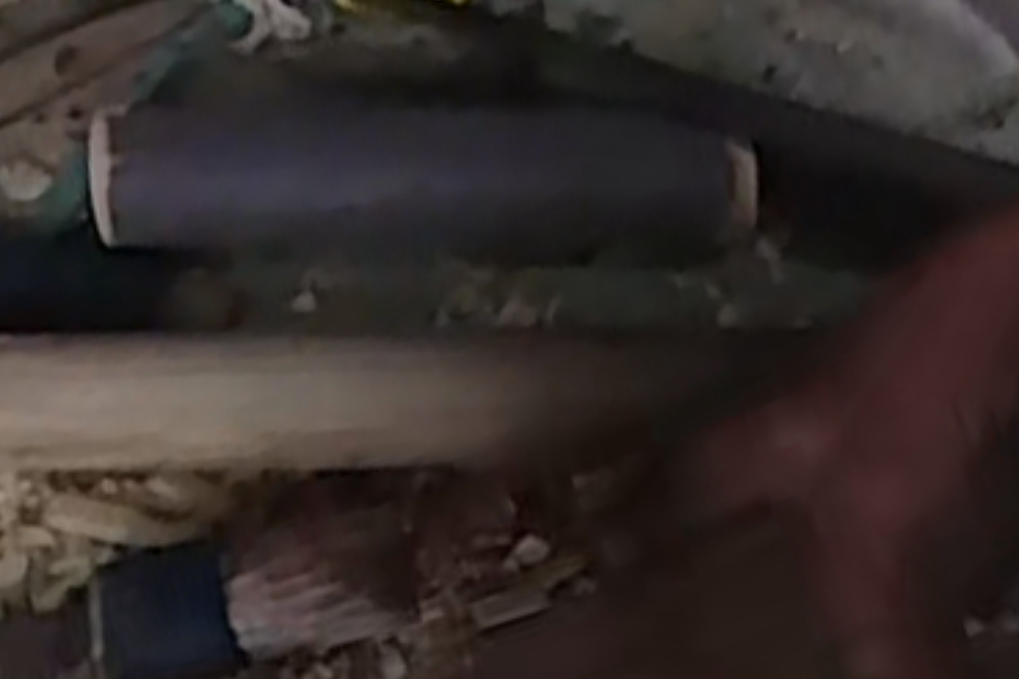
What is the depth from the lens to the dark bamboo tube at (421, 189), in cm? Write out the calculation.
Edge pixels: (89, 172), (757, 189)
True size across the view ≈ 27.5 cm
Size in pixels = √((757 - 89)² + (189 - 172)²) = 668 px
Focal length ≈ 1800 px
Depth = focal length × true size / size in pixels = 1800 × 27.5 / 668 = 74.1 cm
